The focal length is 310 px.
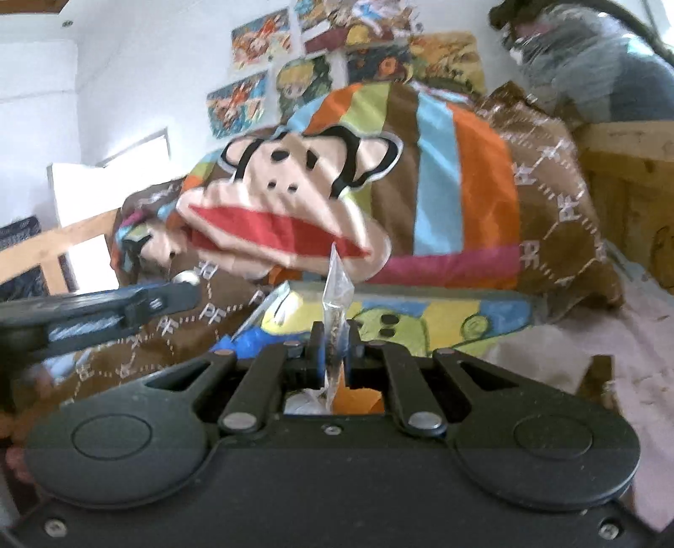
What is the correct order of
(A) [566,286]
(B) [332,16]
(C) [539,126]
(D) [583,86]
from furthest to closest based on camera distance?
(B) [332,16], (D) [583,86], (C) [539,126], (A) [566,286]

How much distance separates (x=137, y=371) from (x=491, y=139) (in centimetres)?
52.8

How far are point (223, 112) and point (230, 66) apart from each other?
238 millimetres

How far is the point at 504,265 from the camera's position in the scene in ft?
0.971

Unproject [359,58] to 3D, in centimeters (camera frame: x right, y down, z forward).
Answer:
(7.9, -78.7, 106.2)

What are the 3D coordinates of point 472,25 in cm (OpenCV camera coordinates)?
(50.0, -87.3, 86.3)

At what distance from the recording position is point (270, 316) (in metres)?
0.397

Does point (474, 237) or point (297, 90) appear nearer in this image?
point (474, 237)

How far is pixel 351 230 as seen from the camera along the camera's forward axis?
36.9cm

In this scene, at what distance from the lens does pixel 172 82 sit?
4.596 ft

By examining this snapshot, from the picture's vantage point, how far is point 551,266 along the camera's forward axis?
271 mm

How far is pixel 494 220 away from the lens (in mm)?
301

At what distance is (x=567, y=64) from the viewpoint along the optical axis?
54.4cm

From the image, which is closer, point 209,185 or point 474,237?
point 474,237

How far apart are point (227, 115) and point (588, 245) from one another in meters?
1.517

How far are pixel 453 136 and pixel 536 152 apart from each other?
10.9 cm

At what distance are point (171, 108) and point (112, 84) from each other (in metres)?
0.849

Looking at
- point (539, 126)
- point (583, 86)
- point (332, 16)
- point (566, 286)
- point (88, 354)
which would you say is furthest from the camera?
point (332, 16)

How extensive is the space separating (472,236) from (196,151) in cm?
156.3

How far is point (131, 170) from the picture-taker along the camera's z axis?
5.608ft

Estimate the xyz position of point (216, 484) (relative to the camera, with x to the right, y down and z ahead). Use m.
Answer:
(-0.020, 0.036, 0.038)

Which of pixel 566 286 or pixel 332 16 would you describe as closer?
pixel 566 286

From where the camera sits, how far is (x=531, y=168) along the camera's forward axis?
0.295 meters
